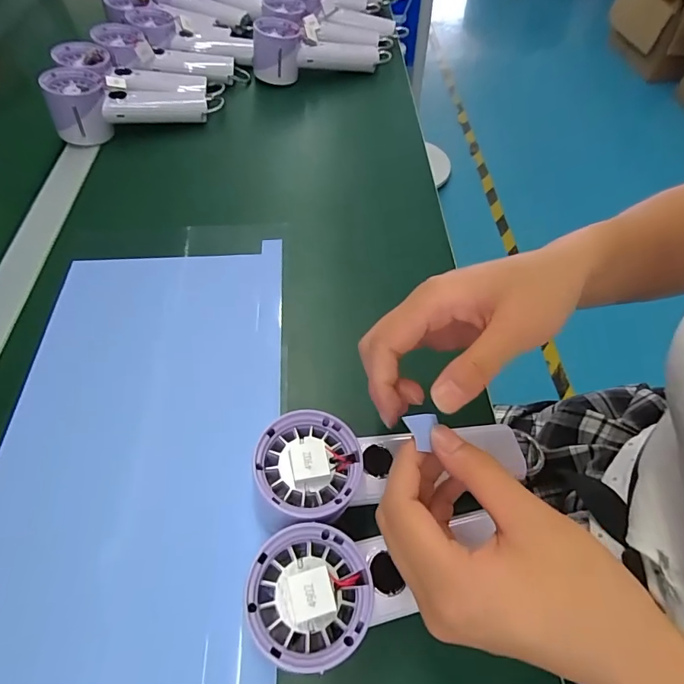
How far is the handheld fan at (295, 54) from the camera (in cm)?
62.5
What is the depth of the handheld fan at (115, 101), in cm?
52.3
